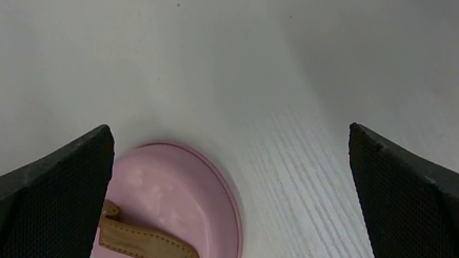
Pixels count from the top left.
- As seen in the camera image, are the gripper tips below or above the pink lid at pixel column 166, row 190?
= above
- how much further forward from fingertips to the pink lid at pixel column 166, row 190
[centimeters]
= 2.6
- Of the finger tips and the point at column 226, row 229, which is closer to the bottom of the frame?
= the point at column 226, row 229
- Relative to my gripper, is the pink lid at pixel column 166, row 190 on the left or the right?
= left
